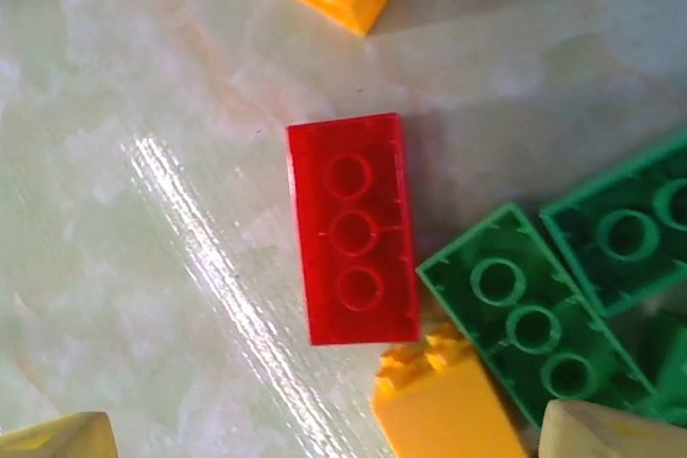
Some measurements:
Of the two ends of the x-interval covering the red brick at (350, 228) and the orange brick at (457, 444), which, left or right, is set by the orange brick at (457, 444)?
right

If a line-scan sensor read this frame column by column starting from the right edge, which would it capture first, the orange brick at (457, 444) or the red brick at (350, 228)?
the orange brick

